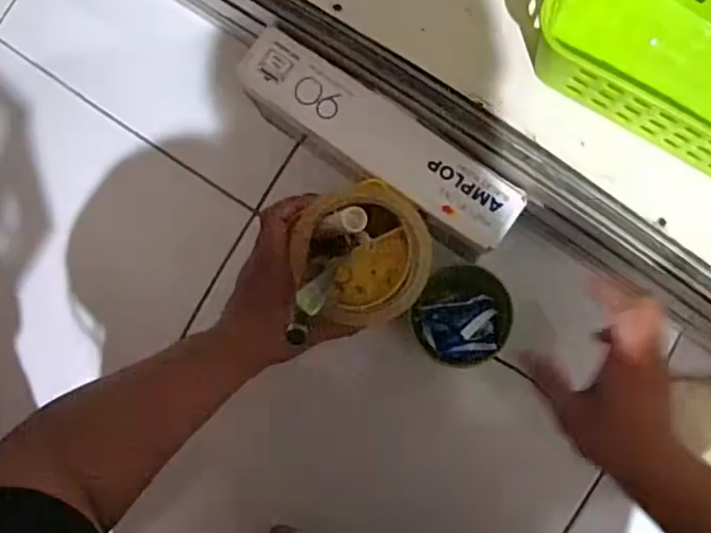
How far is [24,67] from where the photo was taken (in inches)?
23.88

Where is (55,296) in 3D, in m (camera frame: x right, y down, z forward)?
(-0.301, 0.032, 0.591)

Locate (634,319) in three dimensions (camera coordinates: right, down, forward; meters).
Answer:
(0.163, 0.033, 0.350)

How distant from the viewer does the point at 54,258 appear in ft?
1.955

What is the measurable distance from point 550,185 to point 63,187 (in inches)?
18.39

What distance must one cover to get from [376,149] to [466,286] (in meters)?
0.129

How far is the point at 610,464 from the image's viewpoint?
0.354 meters

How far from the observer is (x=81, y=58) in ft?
1.946

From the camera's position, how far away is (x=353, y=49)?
1.479ft

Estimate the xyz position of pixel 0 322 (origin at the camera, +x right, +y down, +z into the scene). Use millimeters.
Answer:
(-377, 62, 600)

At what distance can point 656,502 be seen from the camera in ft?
1.110

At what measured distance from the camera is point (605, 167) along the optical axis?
0.433 meters

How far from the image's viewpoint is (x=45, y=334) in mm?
590

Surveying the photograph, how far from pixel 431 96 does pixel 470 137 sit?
0.041 metres

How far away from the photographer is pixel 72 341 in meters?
0.584

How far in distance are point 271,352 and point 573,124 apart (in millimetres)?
268
